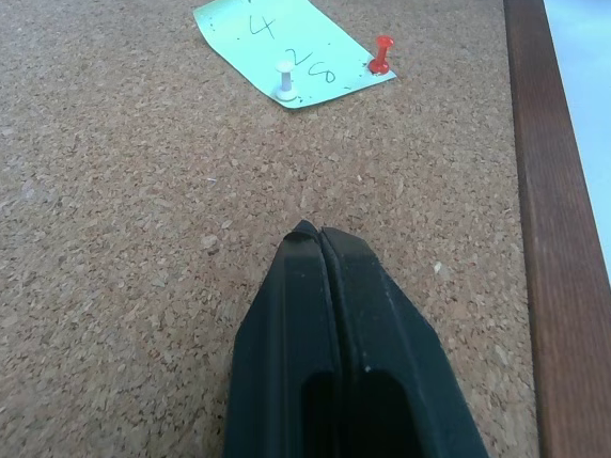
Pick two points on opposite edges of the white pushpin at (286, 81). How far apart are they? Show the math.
Physical size ≈ 1.5 cm
Edges: (286, 61), (286, 100)
Apparent size = 100 - 61 = 39 px
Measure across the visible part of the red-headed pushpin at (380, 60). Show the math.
Physical size ≈ 1.4 cm
Edges: (376, 74), (389, 37)
Apparent size = sqrt((389 - 376)^2 + (74 - 37)^2) = 39 px
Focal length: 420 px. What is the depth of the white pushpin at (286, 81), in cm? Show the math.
Distance from the camera = focal length * physical size / apparent size = 420 * 1.5 / 39 = 16.2 cm
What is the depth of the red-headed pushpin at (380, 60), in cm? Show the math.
Distance from the camera = focal length * physical size / apparent size = 420 * 1.4 / 39 = 15.1 cm
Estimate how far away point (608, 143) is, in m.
0.154
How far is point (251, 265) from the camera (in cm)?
10.4
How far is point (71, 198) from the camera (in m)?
0.117
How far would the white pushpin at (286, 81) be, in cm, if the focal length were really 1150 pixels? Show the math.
Distance from the camera = focal length * physical size / apparent size = 1150 * 1.5 / 39 = 44.2 cm
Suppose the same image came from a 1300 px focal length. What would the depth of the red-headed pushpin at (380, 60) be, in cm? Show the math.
Distance from the camera = focal length * physical size / apparent size = 1300 * 1.4 / 39 = 46.7 cm
